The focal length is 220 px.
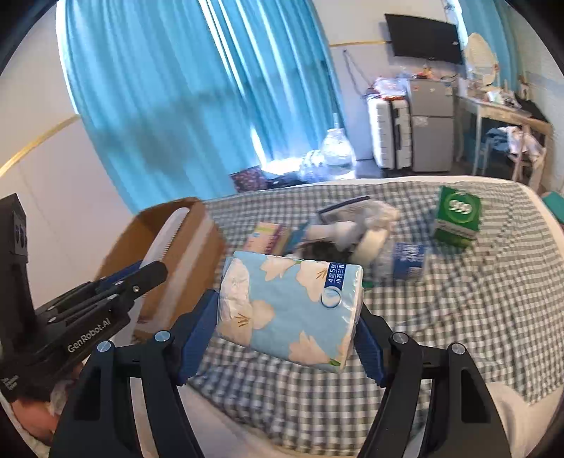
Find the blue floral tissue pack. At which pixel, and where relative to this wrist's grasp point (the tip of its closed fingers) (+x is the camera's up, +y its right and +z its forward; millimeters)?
(286,307), offset (5, 1, -35)

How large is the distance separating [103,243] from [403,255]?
0.974 metres

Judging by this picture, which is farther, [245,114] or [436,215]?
[245,114]

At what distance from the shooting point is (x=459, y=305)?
248 mm

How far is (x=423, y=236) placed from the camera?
37.5cm

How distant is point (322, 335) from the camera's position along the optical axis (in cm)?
8.5

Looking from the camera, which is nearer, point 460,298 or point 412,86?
point 460,298

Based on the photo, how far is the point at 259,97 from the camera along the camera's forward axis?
188.8cm

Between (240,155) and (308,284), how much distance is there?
2077mm

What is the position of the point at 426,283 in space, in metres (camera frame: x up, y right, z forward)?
(-0.082, 0.249, 0.309)

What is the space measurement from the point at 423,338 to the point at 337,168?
60.22 inches

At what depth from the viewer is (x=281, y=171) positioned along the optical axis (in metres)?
2.118

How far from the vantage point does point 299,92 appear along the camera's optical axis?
1.782 meters

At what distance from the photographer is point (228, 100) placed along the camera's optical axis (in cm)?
170.9

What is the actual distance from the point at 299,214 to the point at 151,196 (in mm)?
877

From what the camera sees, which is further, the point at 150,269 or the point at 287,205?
the point at 287,205

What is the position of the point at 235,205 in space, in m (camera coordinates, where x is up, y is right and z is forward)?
(0.090, -0.135, 0.617)

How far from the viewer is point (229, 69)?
1.642 meters
